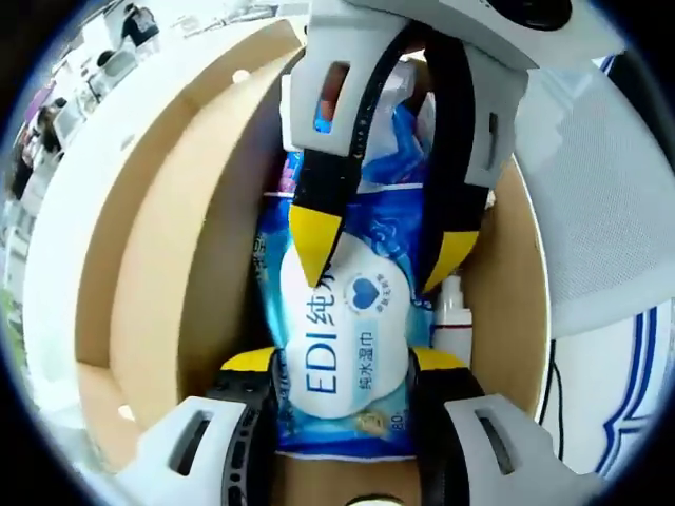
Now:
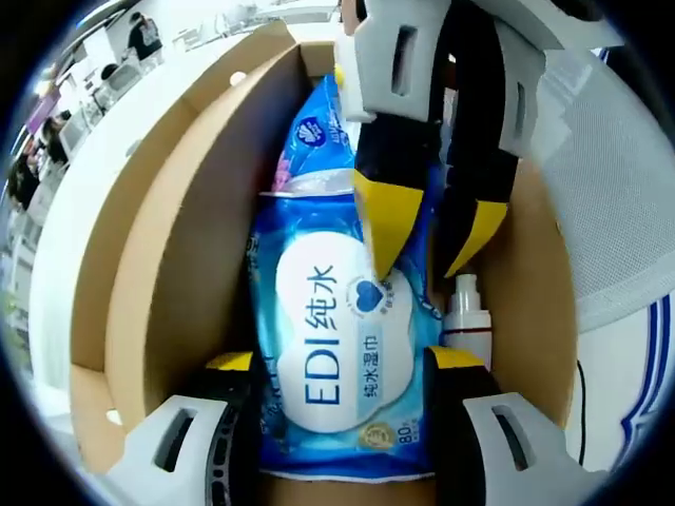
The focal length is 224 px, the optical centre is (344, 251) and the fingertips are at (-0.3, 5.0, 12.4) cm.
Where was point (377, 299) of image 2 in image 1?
[374, 296]
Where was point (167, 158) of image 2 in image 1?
[168, 154]
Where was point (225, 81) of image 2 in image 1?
[227, 79]
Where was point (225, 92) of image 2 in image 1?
[227, 89]
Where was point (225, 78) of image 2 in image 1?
[227, 75]
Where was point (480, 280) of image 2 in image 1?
[463, 281]
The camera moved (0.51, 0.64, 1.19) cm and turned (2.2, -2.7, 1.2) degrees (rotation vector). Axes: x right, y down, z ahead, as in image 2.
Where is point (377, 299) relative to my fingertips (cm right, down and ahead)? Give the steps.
Match in image 1: (374, 296)
Lens distortion: small
With the camera's turn undone = (374, 296) rotated by (-2.2, 2.7, -1.2) degrees = (386, 305)
Parallax in x = 386 - 377 = 9 px, too small to triangulate
Depth ≈ 11.1 cm
Right of the camera = (x - centre x) × depth / focal length = (377 - 344) × 11.1 / 224 = 1.6 cm
Down from the camera = (y - centre y) × depth / focal length = (299 - 251) × 11.1 / 224 = 2.4 cm
Offset = (right, down, depth) - fingertips = (1.6, 2.4, 11.1) - (-0.3, 5.0, 12.4) = (1.9, -2.6, -1.3) cm
Between the fingers? no
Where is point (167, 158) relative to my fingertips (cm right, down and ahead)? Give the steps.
Match in image 1: (168, 154)
Lens distortion: too large to triangulate
Depth ≈ 15.4 cm
Right of the camera ≈ -17.6 cm
Down from the camera ≈ -9.2 cm
Offset = (right, down, depth) - fingertips = (-17.6, -9.2, 15.4) - (-0.3, 5.0, 12.4) = (-17.3, -14.2, 3.0) cm
Between the fingers? no
